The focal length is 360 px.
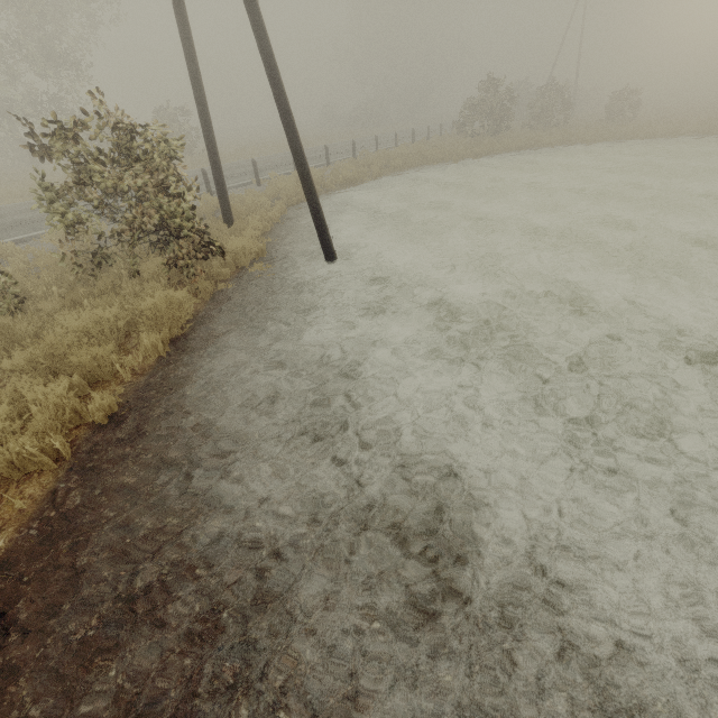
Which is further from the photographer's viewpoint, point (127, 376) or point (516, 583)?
point (127, 376)

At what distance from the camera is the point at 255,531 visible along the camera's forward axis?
10.2ft

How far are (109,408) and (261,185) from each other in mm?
14406

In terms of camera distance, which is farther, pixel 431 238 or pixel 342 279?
pixel 431 238

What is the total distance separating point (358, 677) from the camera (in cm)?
229

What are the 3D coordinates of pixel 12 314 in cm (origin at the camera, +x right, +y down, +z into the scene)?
(-635, -81, 659)

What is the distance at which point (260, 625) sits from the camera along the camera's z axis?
254 centimetres

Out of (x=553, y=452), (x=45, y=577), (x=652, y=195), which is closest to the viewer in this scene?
(x=45, y=577)

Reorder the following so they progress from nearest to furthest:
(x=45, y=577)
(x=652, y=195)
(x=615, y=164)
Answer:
(x=45, y=577) < (x=652, y=195) < (x=615, y=164)

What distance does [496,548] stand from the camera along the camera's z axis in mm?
2922

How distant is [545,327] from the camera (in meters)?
5.70

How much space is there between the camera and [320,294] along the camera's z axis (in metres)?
6.96

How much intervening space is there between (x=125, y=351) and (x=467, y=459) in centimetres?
519

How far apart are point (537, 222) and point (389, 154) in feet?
38.5

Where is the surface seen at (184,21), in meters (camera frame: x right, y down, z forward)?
(-3.64, -7.04, 7.50)

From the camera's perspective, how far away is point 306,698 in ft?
7.25

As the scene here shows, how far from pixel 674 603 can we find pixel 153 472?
178 inches

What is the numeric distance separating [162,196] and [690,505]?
314 inches

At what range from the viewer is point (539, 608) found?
256 centimetres

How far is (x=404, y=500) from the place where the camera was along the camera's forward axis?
3.29 metres

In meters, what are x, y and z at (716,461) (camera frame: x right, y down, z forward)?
(3.51, 1.01, 3.53)

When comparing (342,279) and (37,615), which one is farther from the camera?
(342,279)
